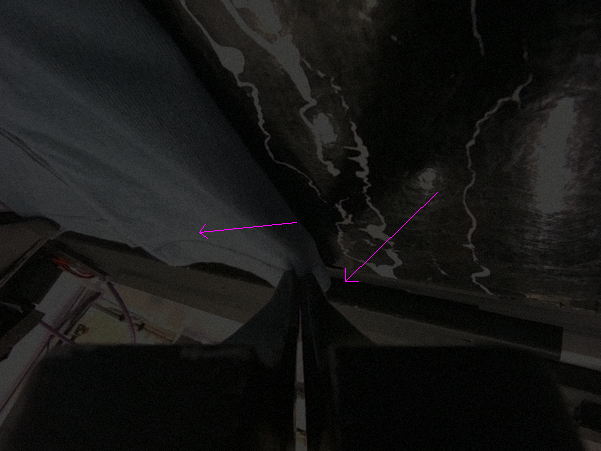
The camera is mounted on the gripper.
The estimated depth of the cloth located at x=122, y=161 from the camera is 13 centimeters.
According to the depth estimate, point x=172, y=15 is 8 centimeters from the camera.
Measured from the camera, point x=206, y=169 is 10 centimeters away.
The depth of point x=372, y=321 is 20 centimeters.
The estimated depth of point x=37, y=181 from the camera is 21 centimeters.
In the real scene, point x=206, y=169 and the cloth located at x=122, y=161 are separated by 5 centimeters, point to point.
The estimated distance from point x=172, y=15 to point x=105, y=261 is 37 centimeters.
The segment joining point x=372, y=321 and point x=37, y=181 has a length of 21 centimeters.
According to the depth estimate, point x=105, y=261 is 38 centimeters from the camera.
